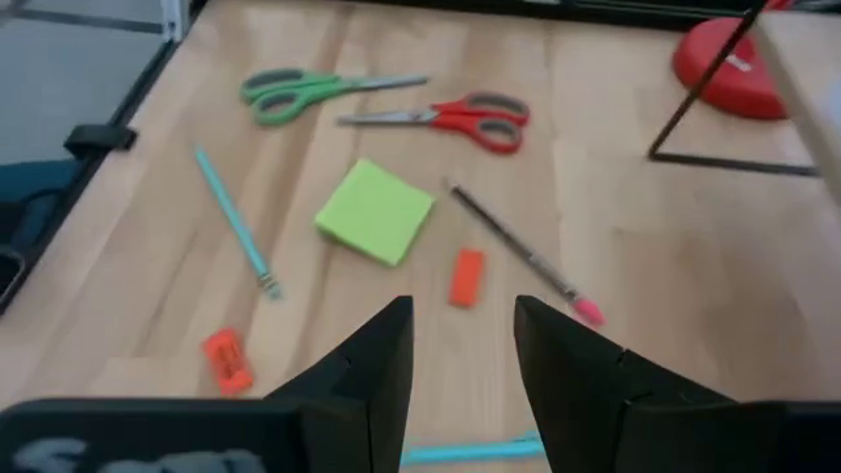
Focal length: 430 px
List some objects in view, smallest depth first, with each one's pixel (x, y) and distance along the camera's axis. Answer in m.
- blue pencil: [530, 446]; 0.274 m
- orange eraser: [224, 351]; 0.299 m
- black pencil: [585, 308]; 0.322 m
- blue pencil: [267, 280]; 0.329 m
- orange eraser: [469, 263]; 0.340 m
- green sticky note pad: [372, 212]; 0.353 m
- red scissors: [494, 121]; 0.422 m
- green scissors: [279, 96]; 0.429 m
- red tape measure: [743, 87]; 0.432 m

